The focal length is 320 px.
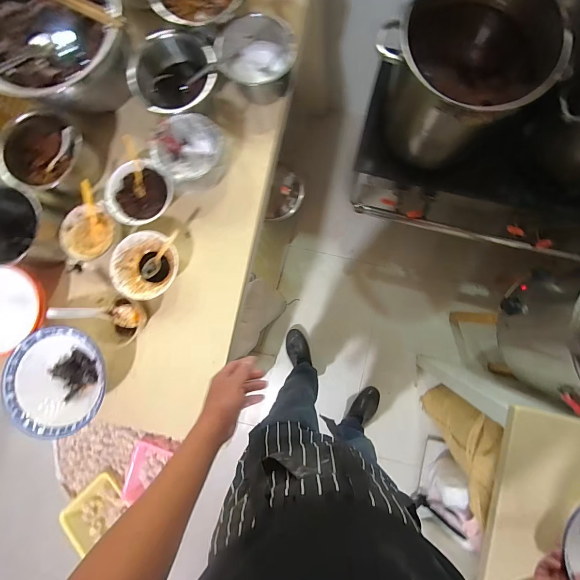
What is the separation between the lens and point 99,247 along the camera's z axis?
696 millimetres

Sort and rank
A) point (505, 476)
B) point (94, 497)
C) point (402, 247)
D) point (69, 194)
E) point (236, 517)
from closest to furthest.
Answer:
point (236, 517)
point (505, 476)
point (69, 194)
point (94, 497)
point (402, 247)

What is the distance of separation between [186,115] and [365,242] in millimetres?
891

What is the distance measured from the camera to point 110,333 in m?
0.689

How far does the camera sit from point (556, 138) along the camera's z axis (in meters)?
0.890

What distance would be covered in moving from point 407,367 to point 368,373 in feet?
0.553

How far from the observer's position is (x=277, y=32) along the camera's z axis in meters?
0.626

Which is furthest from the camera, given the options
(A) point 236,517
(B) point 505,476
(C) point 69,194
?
(C) point 69,194

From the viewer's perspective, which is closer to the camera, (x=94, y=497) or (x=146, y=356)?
(x=146, y=356)

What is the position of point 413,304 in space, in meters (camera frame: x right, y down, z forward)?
(0.548, 0.057, 1.366)

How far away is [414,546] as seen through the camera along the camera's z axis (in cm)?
36.0

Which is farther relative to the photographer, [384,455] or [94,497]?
[384,455]

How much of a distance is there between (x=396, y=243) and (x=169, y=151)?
3.158 feet

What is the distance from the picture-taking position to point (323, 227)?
4.500 ft

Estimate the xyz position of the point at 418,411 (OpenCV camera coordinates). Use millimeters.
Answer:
(553, 508, 1348)

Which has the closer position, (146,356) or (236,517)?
(236,517)

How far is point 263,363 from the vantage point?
1383 mm

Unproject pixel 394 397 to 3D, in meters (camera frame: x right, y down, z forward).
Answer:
(0.450, 0.450, 1.357)

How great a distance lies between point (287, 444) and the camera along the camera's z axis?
636mm

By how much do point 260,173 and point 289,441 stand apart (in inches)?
21.41

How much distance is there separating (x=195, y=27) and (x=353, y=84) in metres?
0.713

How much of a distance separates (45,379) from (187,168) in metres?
0.495

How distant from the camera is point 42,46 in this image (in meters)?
0.631
